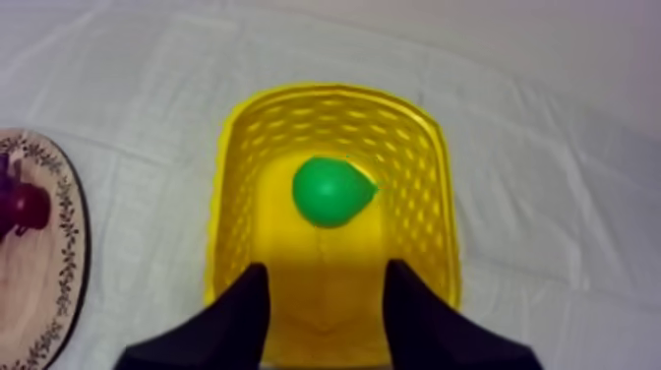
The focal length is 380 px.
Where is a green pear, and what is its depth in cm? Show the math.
Position in the image: (332, 192)
Edge pixels: (301, 165), (355, 215)
Size in the image = sqrt((355 - 301)**2 + (215 - 165)**2) = 74 px
Actual size ~ 6.7 cm
Distance from the camera = focal length * actual size / size in the image = 380 * 6.7 / 74 = 34.4 cm
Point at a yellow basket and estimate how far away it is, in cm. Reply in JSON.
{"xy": [228, 197], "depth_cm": 26.8}
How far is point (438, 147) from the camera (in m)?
0.294
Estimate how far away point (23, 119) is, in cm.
34.3
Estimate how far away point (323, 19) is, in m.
0.438
